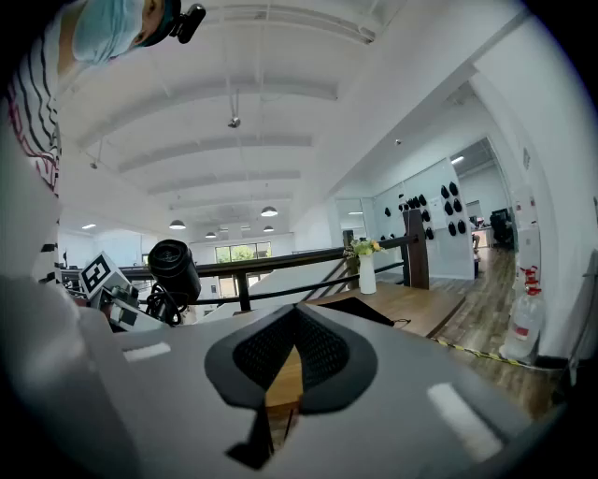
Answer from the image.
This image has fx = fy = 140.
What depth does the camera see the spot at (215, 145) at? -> 2.63 metres
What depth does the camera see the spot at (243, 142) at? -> 2.78 metres
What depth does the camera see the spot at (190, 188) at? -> 3.48 metres
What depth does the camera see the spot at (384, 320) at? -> 0.43 metres
